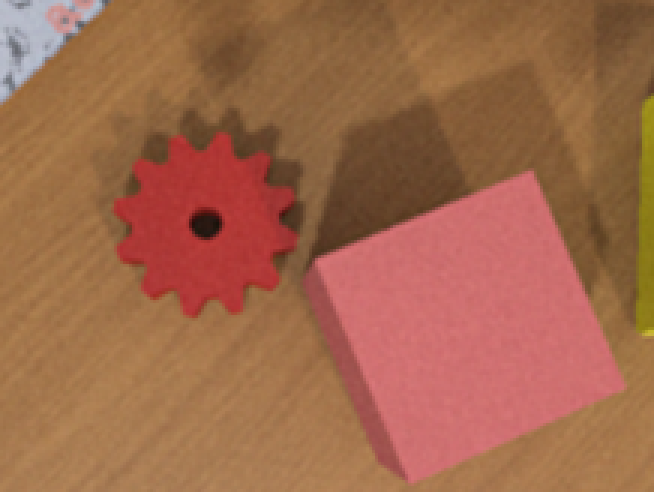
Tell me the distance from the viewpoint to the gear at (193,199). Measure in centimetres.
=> 25.7 cm
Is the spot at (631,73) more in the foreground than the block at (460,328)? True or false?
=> false
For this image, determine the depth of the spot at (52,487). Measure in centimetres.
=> 25.8 cm
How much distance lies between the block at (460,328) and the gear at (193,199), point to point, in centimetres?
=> 7.9 cm
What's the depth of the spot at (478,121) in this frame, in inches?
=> 11.0 in
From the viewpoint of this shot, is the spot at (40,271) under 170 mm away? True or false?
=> false
